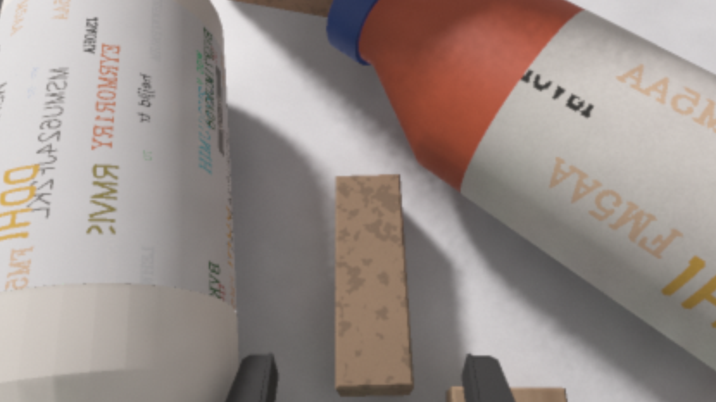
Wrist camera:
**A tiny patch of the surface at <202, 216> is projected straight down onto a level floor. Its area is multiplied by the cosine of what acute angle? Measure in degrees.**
Approximately 66 deg.

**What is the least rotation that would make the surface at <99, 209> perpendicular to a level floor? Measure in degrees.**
Approximately 67 deg.

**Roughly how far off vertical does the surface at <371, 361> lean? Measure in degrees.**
Approximately 90 deg.

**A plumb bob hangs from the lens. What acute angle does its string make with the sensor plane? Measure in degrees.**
Approximately 63 deg.

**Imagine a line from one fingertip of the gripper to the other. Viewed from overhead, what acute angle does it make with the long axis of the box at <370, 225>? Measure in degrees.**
Approximately 89 deg.

